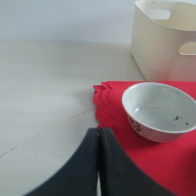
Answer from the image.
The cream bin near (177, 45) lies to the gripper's right.
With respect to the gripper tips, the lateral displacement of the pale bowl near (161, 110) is 0.113m to the right.
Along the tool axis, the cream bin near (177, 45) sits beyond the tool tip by 0.293m.
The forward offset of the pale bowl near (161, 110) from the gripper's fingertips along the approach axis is 0.233m.
